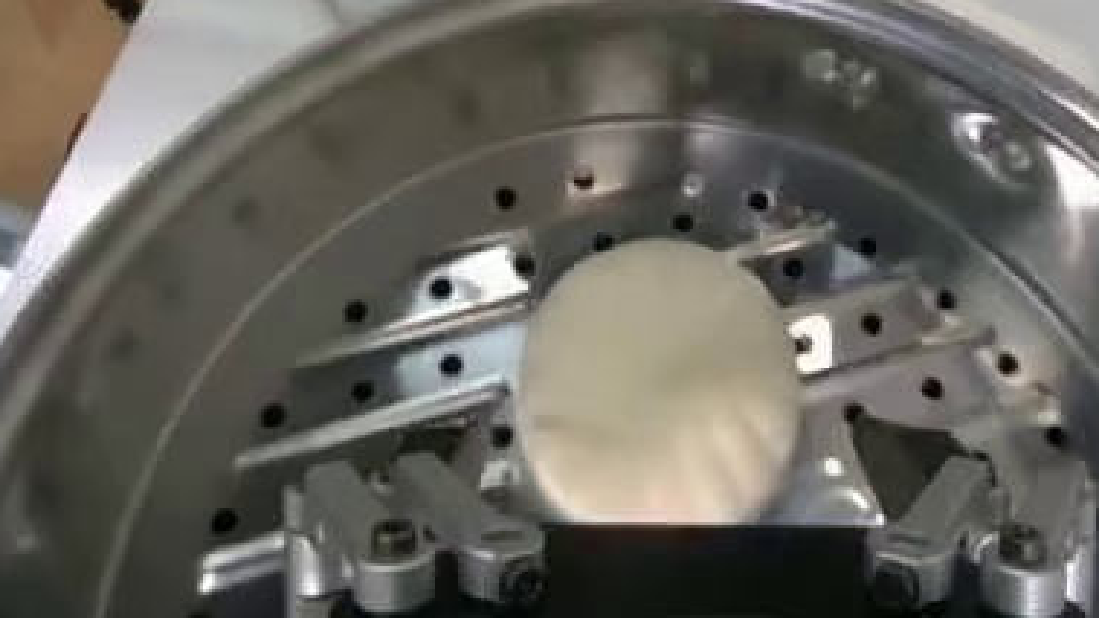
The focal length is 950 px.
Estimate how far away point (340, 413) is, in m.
0.261
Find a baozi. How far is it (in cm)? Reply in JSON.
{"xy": [659, 378], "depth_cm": 23.2}
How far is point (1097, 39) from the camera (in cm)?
50.8
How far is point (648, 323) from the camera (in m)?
0.237
